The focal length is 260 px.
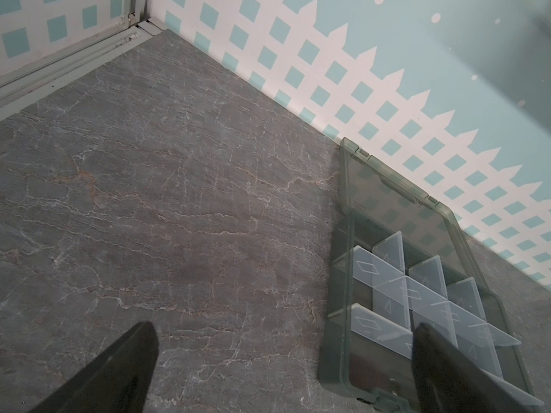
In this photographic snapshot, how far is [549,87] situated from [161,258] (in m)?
0.611

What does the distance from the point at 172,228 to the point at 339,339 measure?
0.648 feet

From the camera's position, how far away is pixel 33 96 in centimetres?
27.1

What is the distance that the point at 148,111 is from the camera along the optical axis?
33.1cm

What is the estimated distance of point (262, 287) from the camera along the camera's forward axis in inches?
11.33

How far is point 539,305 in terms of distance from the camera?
570 millimetres

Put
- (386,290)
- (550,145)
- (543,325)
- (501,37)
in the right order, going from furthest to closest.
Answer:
(543,325) → (550,145) → (501,37) → (386,290)

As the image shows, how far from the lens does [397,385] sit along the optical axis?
0.999 ft

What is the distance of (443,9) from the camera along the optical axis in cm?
36.2

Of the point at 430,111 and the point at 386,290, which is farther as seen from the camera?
the point at 430,111

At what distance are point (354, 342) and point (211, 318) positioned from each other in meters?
0.169

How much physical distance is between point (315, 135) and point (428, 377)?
442 millimetres

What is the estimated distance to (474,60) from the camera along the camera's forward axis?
396mm

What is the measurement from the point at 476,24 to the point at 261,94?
34.8cm

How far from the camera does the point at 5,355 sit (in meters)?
0.181

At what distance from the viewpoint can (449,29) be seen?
377mm

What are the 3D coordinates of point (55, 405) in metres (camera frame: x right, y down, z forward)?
(-0.053, 0.044, 0.065)

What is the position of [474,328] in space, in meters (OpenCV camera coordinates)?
(0.273, 0.156, 0.357)

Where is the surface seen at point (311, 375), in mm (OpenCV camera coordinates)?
(37, 158, 267)

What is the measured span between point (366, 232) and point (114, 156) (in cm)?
33.2

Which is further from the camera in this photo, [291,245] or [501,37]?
[501,37]

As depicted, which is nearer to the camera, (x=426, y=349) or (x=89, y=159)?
(x=426, y=349)

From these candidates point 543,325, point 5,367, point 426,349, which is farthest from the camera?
point 543,325
